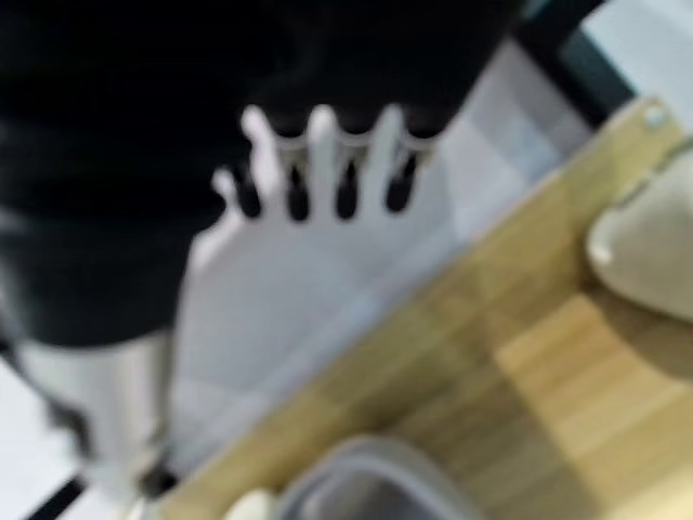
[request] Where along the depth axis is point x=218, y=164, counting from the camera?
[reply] 0.079 meters
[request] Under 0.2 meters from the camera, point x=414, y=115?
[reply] Yes
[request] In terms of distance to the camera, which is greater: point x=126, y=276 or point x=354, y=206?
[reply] Point x=354, y=206
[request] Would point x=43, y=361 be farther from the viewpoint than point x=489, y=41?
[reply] Yes
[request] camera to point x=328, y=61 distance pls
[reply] 0.069 meters
